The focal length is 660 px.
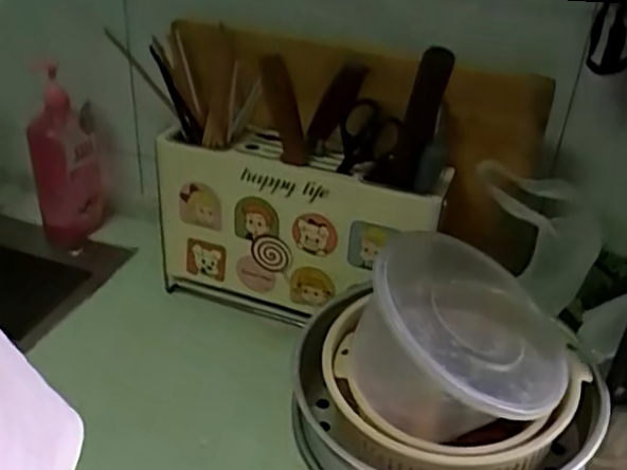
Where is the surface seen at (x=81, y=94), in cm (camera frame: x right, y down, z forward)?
(-33.3, -20.1, 94.3)

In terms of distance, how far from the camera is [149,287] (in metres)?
1.00

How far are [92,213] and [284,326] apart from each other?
1.141 feet

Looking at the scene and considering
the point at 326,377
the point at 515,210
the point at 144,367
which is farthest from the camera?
the point at 144,367

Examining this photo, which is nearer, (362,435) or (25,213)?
(362,435)

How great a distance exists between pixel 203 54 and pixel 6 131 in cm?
47.4

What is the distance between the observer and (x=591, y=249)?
2.290 feet

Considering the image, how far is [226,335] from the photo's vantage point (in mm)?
946

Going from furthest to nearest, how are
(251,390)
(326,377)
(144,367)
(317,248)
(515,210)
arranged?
(144,367), (251,390), (317,248), (515,210), (326,377)

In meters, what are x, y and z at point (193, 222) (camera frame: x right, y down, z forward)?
(-0.148, -0.015, 0.813)

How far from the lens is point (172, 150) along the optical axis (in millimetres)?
766

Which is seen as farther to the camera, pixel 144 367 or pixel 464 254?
pixel 144 367

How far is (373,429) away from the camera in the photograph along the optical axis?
1.629 feet

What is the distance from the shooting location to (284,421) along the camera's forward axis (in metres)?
0.91

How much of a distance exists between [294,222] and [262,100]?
142mm

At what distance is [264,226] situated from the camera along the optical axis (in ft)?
2.54

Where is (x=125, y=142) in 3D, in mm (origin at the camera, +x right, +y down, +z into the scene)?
(-284, -140, 995)

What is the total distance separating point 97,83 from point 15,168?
25.5 centimetres

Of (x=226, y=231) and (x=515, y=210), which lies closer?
(x=515, y=210)

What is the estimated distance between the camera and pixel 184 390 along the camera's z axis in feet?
3.29

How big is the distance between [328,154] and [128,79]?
350 mm

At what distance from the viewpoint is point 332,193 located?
715mm

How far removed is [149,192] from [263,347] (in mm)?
324
